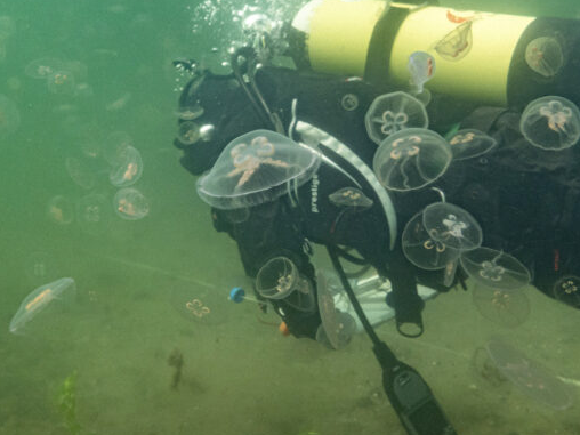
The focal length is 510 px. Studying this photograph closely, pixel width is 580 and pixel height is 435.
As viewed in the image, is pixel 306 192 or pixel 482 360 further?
pixel 482 360

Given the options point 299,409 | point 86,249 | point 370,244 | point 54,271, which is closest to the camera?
point 370,244

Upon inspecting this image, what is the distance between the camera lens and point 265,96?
3.80 m

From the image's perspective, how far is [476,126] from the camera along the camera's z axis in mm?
3496

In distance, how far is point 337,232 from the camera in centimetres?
339

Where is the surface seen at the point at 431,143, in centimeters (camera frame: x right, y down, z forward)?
(87, -50, 352)

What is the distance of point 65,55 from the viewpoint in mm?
38064

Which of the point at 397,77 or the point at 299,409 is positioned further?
the point at 299,409

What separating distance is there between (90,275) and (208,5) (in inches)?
988

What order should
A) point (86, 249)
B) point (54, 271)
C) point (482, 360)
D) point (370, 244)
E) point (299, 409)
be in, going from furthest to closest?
1. point (86, 249)
2. point (54, 271)
3. point (482, 360)
4. point (299, 409)
5. point (370, 244)

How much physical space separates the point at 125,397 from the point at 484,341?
4.65 metres

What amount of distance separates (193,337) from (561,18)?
17.9 feet

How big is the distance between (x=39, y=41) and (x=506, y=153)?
153ft

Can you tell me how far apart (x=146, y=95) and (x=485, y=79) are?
133ft

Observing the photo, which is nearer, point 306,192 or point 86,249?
point 306,192

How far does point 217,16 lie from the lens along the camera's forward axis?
2900 centimetres

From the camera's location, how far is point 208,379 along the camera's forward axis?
571 centimetres

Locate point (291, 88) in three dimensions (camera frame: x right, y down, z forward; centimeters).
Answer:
(-1, -94, 368)

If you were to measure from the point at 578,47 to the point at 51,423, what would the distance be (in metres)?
4.96

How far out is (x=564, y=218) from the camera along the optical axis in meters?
3.18

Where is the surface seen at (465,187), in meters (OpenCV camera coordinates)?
(1.00, -0.20, 3.34)

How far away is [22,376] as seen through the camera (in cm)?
552

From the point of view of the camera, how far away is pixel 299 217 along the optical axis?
3492 mm
